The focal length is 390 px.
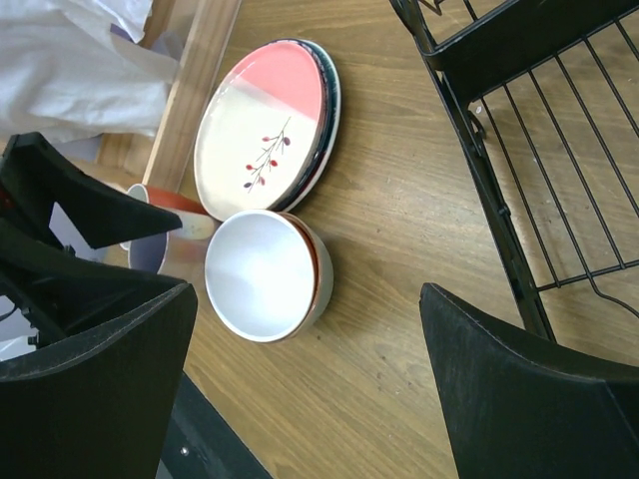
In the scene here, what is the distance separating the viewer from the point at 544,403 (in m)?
0.066

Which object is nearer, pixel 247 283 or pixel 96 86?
pixel 247 283

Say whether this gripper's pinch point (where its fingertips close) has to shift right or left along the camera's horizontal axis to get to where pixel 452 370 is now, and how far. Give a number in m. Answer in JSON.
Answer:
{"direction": "right", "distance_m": 0.044}

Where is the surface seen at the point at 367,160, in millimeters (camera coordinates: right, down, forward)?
(45, -80, 384)

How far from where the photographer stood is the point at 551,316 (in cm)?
26.5

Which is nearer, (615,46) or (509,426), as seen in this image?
(509,426)

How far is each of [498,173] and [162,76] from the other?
1.531ft

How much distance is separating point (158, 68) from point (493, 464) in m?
0.588

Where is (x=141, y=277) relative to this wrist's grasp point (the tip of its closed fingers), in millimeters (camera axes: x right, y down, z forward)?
(-113, 4, 108)

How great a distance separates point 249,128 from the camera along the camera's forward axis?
0.448m

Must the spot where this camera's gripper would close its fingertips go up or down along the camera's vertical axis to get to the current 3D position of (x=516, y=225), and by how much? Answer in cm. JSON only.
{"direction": "up", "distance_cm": 3.2}

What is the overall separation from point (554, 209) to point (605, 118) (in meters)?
0.067

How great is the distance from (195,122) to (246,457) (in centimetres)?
46.2

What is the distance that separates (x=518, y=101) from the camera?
0.981 feet

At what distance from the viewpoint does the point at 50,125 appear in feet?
1.833

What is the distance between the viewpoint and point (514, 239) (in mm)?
253

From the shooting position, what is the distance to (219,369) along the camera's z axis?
1.600 feet

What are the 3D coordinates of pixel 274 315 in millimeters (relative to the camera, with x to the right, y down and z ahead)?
(-45, 69, 367)

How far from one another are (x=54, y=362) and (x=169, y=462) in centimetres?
54.7

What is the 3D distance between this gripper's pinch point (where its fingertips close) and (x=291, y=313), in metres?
0.220

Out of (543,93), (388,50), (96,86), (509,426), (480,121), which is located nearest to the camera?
(509,426)

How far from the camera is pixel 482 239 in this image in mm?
303

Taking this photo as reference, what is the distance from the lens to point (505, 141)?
0.989 feet

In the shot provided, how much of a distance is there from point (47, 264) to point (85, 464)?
174mm

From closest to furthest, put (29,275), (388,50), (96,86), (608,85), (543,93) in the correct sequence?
1. (29,275)
2. (608,85)
3. (543,93)
4. (388,50)
5. (96,86)

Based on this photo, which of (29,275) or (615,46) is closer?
(29,275)

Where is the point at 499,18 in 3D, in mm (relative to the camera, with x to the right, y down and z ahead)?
(86, -109, 188)
